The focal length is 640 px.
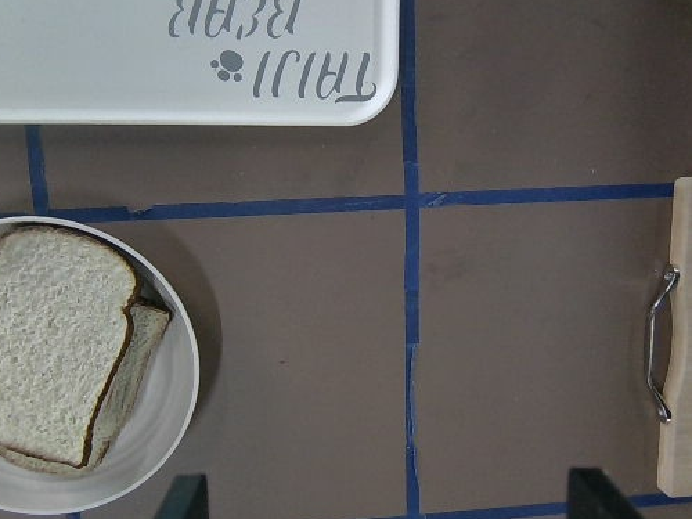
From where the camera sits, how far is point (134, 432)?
440mm

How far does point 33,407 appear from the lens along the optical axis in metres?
0.38

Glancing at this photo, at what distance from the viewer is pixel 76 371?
389 mm

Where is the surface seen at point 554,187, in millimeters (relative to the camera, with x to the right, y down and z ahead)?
(144, -50, 449)

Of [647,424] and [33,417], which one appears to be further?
[647,424]

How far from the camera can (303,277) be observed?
44.1cm

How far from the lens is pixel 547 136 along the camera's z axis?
44.2cm

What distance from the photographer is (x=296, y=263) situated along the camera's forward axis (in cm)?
43.9

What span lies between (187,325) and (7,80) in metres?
0.19

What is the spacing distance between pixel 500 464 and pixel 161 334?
26.3cm

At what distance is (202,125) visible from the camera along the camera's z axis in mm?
418

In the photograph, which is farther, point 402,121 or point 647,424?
point 647,424

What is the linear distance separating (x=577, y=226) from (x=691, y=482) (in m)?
0.21

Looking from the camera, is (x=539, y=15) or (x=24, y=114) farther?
(x=539, y=15)

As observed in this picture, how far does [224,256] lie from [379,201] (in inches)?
4.38

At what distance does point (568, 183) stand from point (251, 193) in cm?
21.8

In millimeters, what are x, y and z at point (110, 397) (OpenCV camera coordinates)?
(-155, 91, 422)

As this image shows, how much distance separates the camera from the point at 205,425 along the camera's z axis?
0.45 m

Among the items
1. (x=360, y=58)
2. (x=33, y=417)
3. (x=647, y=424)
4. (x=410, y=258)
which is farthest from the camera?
(x=647, y=424)

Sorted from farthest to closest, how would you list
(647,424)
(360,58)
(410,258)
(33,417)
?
(647,424)
(410,258)
(360,58)
(33,417)

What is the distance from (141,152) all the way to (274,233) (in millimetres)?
101

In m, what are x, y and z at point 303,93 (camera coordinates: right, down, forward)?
(-0.027, -0.108, 0.418)

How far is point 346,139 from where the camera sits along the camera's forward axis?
1.406 ft
